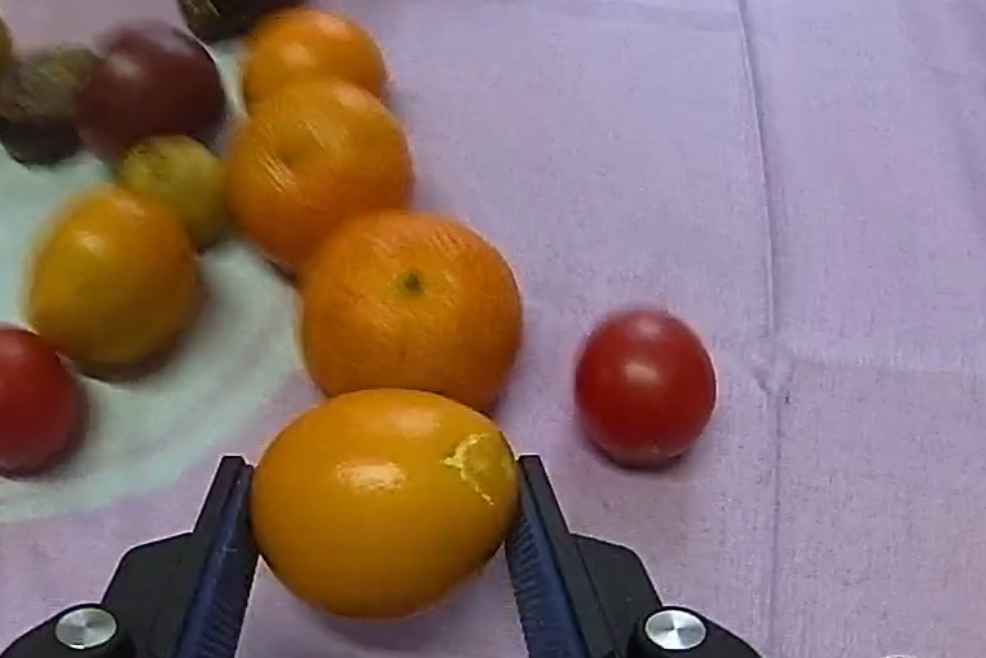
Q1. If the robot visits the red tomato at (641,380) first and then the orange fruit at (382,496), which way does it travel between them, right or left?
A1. left

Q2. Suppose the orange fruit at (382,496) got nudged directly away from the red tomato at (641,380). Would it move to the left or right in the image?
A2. left

